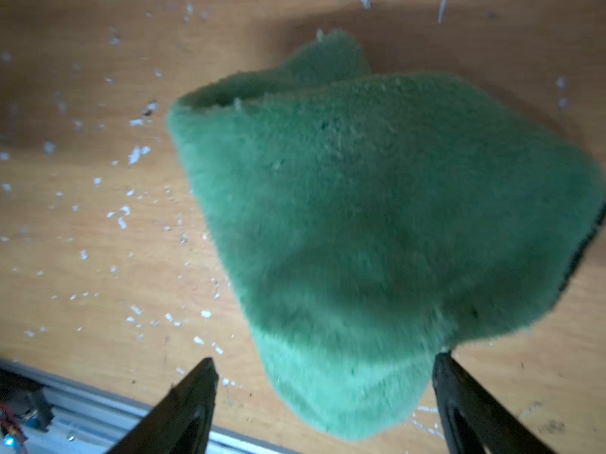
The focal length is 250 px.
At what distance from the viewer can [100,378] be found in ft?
0.910

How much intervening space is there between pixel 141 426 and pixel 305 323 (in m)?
0.057

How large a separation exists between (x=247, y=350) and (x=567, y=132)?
0.730 feet

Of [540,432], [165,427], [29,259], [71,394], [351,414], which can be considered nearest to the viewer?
[165,427]

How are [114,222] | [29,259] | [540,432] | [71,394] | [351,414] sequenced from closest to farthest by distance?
[351,414]
[540,432]
[114,222]
[29,259]
[71,394]

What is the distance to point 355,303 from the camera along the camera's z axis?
0.329 ft

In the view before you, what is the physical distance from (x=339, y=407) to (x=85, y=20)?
9.54 inches

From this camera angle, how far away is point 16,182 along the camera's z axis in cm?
21.7

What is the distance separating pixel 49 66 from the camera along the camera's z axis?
0.561 feet

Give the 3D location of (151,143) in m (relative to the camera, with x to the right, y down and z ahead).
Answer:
(-0.096, -0.050, 0.167)

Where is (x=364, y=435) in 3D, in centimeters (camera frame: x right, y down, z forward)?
(3.2, 10.1, 13.1)

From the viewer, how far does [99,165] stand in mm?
185

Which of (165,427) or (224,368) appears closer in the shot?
(165,427)

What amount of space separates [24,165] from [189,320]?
6.62 inches

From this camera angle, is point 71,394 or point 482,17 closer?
point 482,17

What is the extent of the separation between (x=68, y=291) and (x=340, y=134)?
28.8cm

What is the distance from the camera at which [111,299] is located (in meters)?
0.230

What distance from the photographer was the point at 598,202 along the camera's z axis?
0.102 m

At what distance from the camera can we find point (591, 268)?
113 mm

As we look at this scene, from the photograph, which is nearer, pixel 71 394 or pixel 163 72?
pixel 163 72

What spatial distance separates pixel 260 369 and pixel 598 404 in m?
0.210

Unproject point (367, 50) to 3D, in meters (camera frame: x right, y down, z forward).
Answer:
(0.030, -0.075, 0.114)

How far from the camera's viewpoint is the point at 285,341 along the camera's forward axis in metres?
0.106
